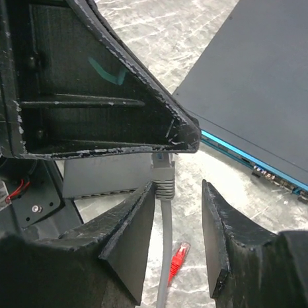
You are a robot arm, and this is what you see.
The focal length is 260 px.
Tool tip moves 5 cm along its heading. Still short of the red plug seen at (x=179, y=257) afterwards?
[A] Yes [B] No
B
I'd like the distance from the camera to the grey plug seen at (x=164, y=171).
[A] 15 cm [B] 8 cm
A
